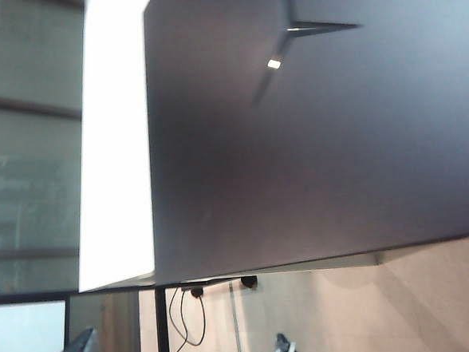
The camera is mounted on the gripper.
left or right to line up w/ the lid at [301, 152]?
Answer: Right.
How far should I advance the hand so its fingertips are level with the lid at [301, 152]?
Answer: 7.3 centimetres.
